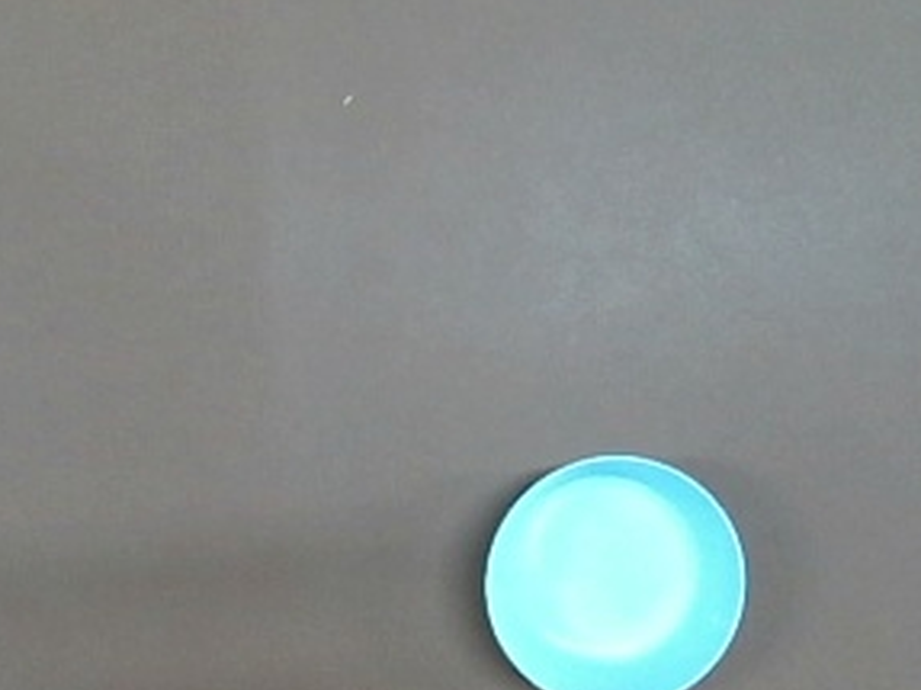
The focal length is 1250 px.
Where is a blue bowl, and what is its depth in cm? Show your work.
Position in the image: (617, 572)
Edge pixels: (486, 584), (746, 584)
Size in the image = 746 − 486 = 260 px
True size ≈ 12.1 cm
Distance from the camera = focal length × true size / size in the image = 1250 × 12.1 / 260 = 58.2 cm
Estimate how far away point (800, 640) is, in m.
0.616
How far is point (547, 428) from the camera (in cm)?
60.8
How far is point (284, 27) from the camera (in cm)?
59.0
